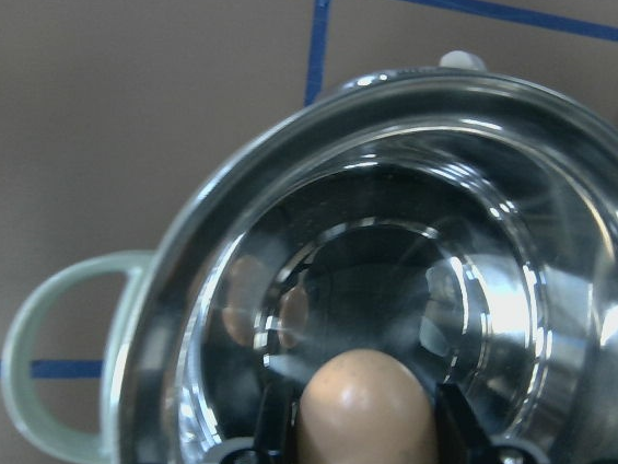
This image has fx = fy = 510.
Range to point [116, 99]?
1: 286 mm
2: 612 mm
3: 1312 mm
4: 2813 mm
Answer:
1
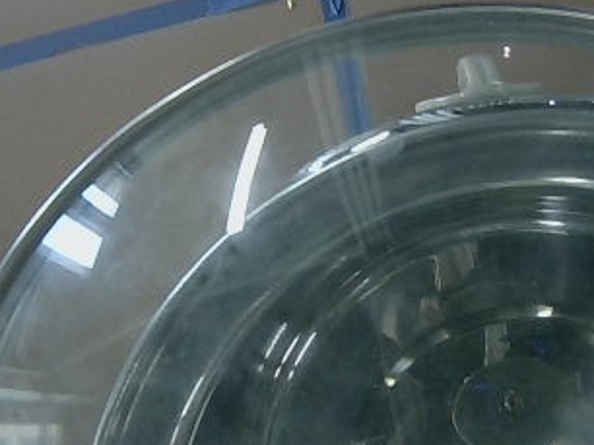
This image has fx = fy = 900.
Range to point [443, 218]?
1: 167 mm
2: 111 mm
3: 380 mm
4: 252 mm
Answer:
4
